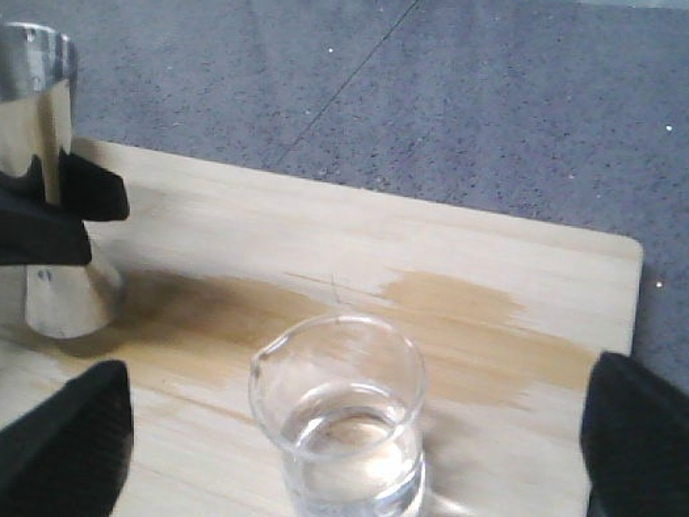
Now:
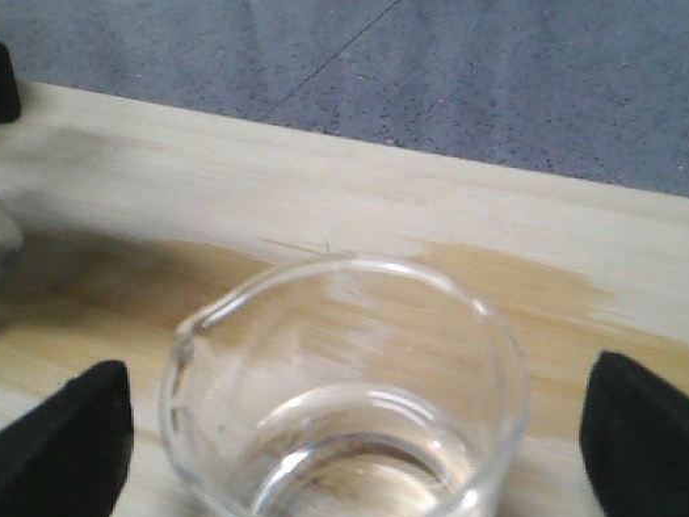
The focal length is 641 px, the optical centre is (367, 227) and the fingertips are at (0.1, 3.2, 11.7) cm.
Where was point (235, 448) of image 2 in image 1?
[284, 417]
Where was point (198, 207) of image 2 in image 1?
[239, 249]
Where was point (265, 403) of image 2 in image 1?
[298, 393]
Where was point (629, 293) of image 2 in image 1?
[534, 305]
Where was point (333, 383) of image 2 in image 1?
[333, 380]
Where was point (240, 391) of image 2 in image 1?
[285, 388]
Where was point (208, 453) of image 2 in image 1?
[271, 420]
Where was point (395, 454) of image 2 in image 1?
[372, 417]
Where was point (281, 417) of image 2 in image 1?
[306, 400]
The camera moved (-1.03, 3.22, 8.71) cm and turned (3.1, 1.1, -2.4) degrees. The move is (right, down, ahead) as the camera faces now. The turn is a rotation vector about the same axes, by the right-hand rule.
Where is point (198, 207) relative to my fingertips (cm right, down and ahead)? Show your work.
Same point in image 1: (239, 249)
Lens distortion: small
With the camera's turn undone = (239, 249) rotated by (-3.1, -1.1, 2.4) degrees = (224, 278)
Shift in y = 278 − 207 = 71 px
Pixels from centre = 278 − 227 = 51 px
Depth = (focal length × move down − pixels from centre × move ahead) ÷ shift = (641 × 3.22 − 51 × 8.71) ÷ 71 = (2064.02 − 444.21) ÷ 71 = 1619.81 ÷ 71 = 22.8 cm
Right of the camera = (x − centre x) × depth ÷ focal length = (198 − 367) × 22.8 ÷ 641 = -6.0 cm
Down from the camera = (y − centre y) × depth ÷ focal length = (207 − 227) × 22.8 ÷ 641 = -0.7 cm
From the fingertips = (right, down, depth) − fingertips = (-6.0, -0.7, 22.8) − (0.1, 3.2, 11.7) = (-6.1, -3.9, 11.1) cm
Is that point where the fingertips would close? no
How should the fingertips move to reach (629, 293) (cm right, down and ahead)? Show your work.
Same point in image 1: (534, 305)
Lens distortion: small
With the camera's turn undone = (534, 305) rotated by (-3.1, -1.1, 2.4) degrees = (518, 347)
Shift in x = 518 − 629 = -111 px
Pixels from centre = 518 − 367 = 151 px
Depth = (focal length × move right − pixels from centre × move ahead) ÷ shift = (641 × (-1.03) − 151 × 8.71) ÷ (-111) = (-660.23 − 1315.21) ÷ (-111) = -1975.44 ÷ (-111) = 17.8 cm
Right of the camera = (x − centre x) × depth ÷ focal length = (629 − 367) × 17.8 ÷ 641 = 7.3 cm
Down from the camera = (y − centre y) × depth ÷ focal length = (293 − 227) × 17.8 ÷ 641 = 1.8 cm
From the fingertips = (right, down, depth) − fingertips = (7.3, 1.8, 17.8) − (0.1, 3.2, 11.7) = (7.2, -1.4, 6.1) cm
Is that point where the fingertips would close? no
